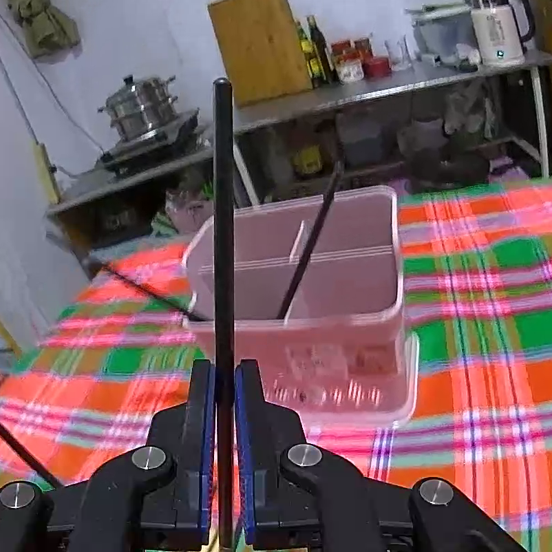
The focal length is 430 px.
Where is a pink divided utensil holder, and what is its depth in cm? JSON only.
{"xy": [339, 359], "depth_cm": 25.4}
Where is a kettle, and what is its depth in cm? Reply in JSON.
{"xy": [500, 36], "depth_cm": 88.7}
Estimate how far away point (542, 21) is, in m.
0.891
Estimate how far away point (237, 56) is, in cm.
150.2
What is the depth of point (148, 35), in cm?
154.9
